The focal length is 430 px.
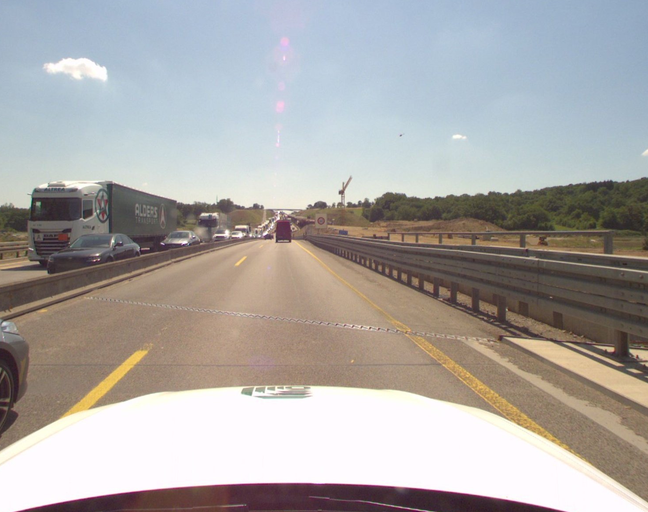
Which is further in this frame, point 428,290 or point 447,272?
point 428,290

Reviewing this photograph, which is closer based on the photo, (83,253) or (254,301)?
(254,301)

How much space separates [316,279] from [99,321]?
23.3 feet

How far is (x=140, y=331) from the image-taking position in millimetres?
6213

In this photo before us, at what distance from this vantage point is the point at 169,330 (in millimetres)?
6356

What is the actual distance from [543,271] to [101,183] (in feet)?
62.5

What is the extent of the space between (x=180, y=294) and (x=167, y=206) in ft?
74.5

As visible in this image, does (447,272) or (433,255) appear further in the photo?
(433,255)

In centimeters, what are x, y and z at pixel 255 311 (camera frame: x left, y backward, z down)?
(130, -792, 102)

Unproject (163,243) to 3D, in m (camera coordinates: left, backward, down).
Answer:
(11.82, -30.05, -0.90)

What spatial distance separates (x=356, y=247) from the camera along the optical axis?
19.7 metres

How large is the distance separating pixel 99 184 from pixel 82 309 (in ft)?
43.9

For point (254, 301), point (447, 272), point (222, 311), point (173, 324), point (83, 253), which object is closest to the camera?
point (173, 324)

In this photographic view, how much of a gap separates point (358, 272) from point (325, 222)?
2836cm

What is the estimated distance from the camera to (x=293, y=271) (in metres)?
15.3

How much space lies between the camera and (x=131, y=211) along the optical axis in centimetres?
2264

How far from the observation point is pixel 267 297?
939cm

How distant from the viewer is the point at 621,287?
189 inches

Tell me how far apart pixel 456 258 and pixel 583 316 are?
3744 millimetres

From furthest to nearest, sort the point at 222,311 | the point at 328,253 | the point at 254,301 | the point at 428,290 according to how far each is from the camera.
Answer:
the point at 328,253 → the point at 428,290 → the point at 254,301 → the point at 222,311

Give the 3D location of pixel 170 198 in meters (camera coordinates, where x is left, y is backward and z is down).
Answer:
(11.76, -31.09, -4.33)

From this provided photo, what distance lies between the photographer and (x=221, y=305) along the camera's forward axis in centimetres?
855

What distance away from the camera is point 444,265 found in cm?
950
